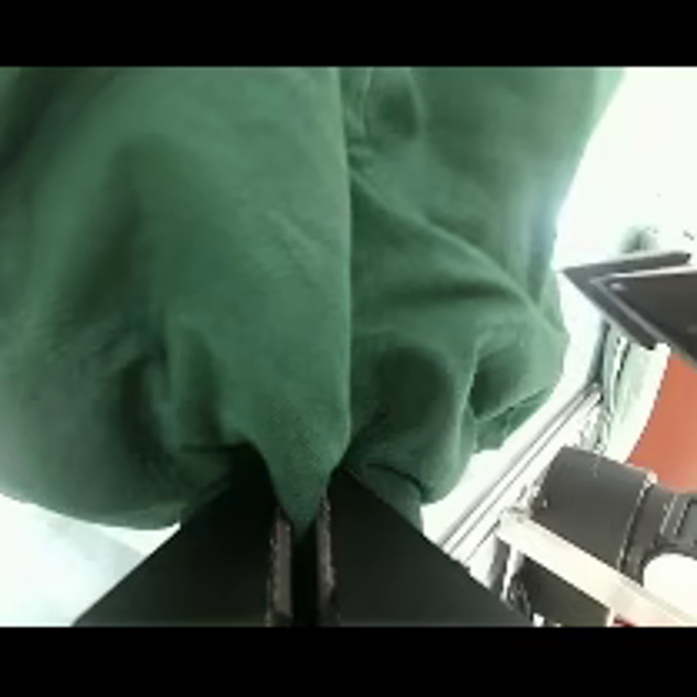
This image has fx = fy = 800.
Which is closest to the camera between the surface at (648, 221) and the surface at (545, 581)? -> The surface at (545, 581)
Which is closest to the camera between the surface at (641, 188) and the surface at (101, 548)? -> The surface at (101, 548)
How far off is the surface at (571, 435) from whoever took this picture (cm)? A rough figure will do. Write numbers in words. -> Seventy-two centimetres
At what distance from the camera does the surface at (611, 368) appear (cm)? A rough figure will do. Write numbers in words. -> Seventy-five centimetres
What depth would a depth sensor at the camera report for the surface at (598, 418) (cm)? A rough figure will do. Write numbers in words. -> Eighty centimetres
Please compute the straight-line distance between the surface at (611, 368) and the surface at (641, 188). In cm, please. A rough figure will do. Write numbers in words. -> Sixteen centimetres
